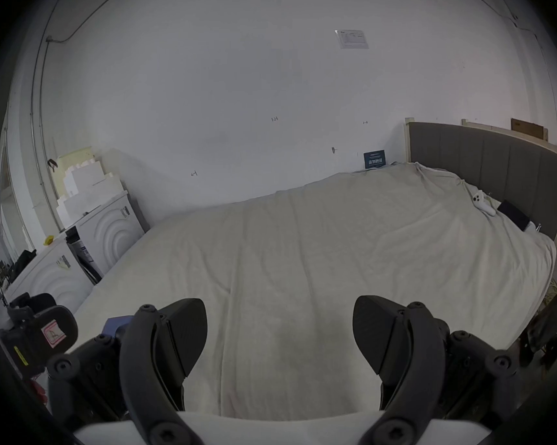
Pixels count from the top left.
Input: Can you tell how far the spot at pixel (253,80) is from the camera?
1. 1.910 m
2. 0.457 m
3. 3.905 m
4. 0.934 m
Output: 4
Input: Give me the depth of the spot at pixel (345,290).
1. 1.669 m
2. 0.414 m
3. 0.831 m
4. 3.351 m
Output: 2
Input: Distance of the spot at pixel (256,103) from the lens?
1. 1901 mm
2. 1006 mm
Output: 2
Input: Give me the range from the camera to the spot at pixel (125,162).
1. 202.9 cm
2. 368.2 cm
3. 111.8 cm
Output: 3
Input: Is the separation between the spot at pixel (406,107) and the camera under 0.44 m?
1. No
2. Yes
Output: 1
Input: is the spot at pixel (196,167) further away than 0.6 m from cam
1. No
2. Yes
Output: 2
